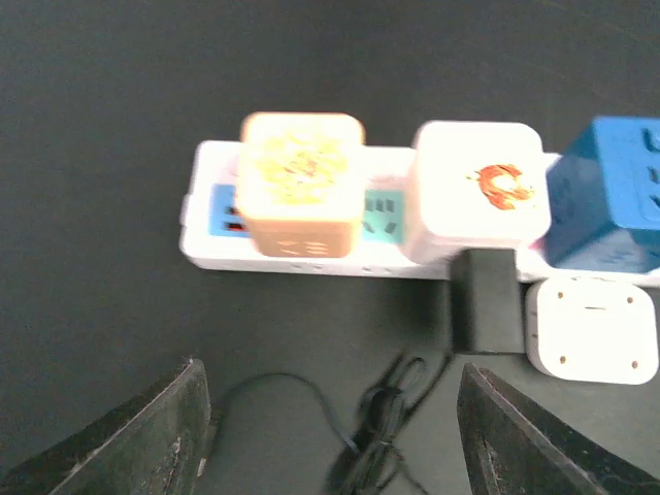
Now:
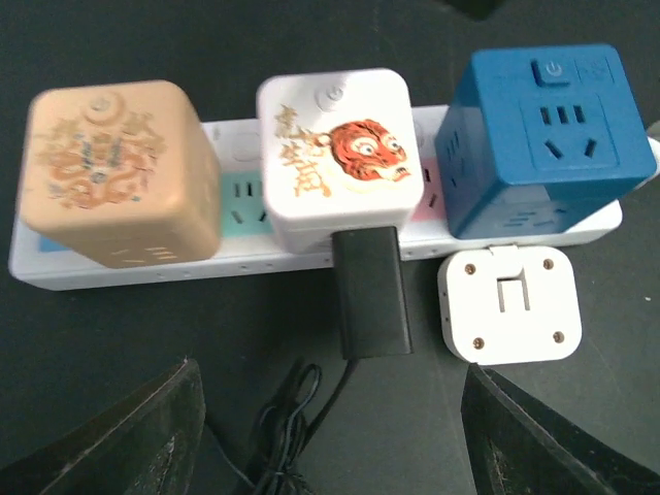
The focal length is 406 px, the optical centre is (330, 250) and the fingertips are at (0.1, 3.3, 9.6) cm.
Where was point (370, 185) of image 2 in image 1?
[507, 213]
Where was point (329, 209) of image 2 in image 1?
[470, 229]
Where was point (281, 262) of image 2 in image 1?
[399, 269]
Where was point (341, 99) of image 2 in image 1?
[488, 145]
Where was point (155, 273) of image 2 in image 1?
[293, 265]
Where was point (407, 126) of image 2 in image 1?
[539, 171]
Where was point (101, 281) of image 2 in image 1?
[248, 265]
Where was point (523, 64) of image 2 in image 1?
[636, 130]
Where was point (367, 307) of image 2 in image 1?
[489, 311]
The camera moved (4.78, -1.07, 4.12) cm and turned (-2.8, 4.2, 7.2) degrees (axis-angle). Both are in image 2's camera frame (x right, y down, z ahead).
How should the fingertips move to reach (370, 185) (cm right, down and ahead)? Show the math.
In image 1: (507, 213)
Lens distortion: small
With the camera's turn undone = (507, 213) rotated by (2.8, -4.2, -7.2) degrees = (467, 175)
Parallax in x = 467 - 370 = 97 px
Pixels from centre = 467 - 330 = 137 px
Depth = (focal length · move right - pixels from centre · move ahead) / parallax = (406 · 4.78 - 137 · 4.12) / 97 = (1940.68 - 564.44) / 97 = 1376.24 / 97 = 14.2 cm
Right of the camera = (x - centre x) · depth / focal length = (370 - 330) · 14.2 / 406 = 1.4 cm
Down from the camera = (y - centre y) · depth / focal length = (185 - 250) · 14.2 / 406 = -2.3 cm
From the fingertips = (right, down, depth) - fingertips = (1.4, -2.3, 14.2) - (0.1, 3.3, 9.6) = (1.3, -5.6, 4.6) cm
Would the fingertips close on that exact spot? no
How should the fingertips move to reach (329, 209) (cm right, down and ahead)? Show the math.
In image 1: (470, 229)
Lens distortion: small
With the camera's turn undone = (470, 229) rotated by (2.8, -4.2, -7.2) degrees = (433, 194)
Parallax in x = 433 - 329 = 104 px
Pixels from centre = 433 - 330 = 103 px
Depth = (focal length · move right - pixels from centre · move ahead) / parallax = (406 · 4.78 - 103 · 4.12) / 104 = (1940.68 - 424.36) / 104 = 1516.32 / 104 = 14.6 cm
Right of the camera = (x - centre x) · depth / focal length = (329 - 330) · 14.6 / 406 = 0.0 cm
Down from the camera = (y - centre y) · depth / focal length = (209 - 250) · 14.6 / 406 = -1.5 cm
From the fingertips = (right, down, depth) - fingertips = (0.0, -1.5, 14.6) - (0.1, 3.3, 9.6) = (-0.1, -4.8, 5.0) cm
Would the fingertips close on that exact spot? no
